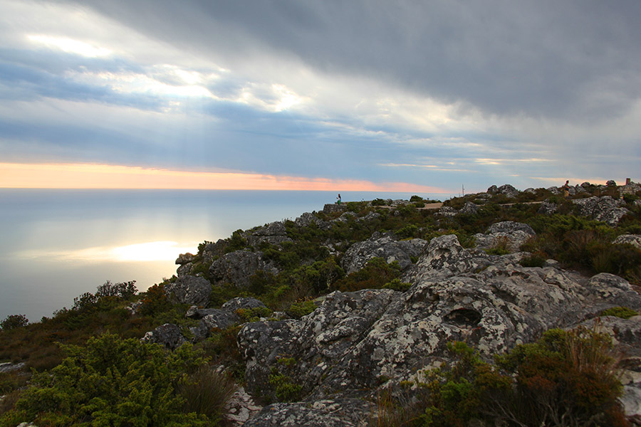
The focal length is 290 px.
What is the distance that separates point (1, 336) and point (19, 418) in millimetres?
20544

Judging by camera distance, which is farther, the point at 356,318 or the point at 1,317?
the point at 1,317

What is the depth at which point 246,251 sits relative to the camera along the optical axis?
2188 centimetres

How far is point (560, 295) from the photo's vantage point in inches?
244

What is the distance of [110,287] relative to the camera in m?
23.8

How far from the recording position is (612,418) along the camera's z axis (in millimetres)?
2656

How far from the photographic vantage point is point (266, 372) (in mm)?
6383

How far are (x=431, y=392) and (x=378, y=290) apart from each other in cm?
465

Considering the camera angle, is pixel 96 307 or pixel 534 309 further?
pixel 96 307

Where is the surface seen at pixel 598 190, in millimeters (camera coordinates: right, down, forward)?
(31882, -2653, 33781)

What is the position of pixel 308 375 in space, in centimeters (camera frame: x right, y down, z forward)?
(-23, 318, 578)

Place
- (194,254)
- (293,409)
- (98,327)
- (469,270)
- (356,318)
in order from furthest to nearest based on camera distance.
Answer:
(194,254) → (98,327) → (469,270) → (356,318) → (293,409)

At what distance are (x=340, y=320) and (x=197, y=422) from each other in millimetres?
3635

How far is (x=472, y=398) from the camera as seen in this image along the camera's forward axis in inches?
130

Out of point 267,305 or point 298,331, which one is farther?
point 267,305

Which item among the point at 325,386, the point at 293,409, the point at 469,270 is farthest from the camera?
the point at 469,270

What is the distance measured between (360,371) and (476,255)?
6.55 m

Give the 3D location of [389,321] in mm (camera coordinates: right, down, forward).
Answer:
(1355, 2105, 5750)

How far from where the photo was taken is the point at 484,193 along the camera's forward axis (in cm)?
4122

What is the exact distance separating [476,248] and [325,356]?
926 cm

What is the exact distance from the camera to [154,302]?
55.6 ft

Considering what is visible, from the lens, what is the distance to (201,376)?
16.9 feet

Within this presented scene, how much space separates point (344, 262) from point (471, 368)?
1196cm
